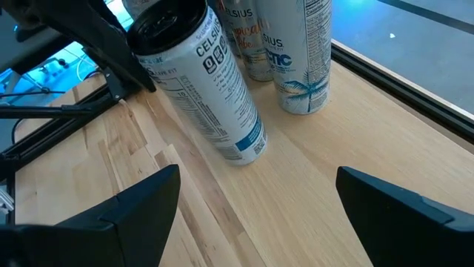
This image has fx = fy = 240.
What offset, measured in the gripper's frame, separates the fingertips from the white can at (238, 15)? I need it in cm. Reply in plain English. The displacement from the fingertips to the white can at (238, 15) in the end-effector frame is 1.4 cm to the left, 8.0 cm up and 16.0 cm forward.
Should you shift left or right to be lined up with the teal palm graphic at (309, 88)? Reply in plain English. In the photo, the teal palm graphic at (309, 88) is found to the right of the gripper.
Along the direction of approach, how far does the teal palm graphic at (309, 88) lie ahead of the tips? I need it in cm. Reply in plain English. In the pointing direction, the distance still to close between the jaws and the teal palm graphic at (309, 88) is 13.3 cm.
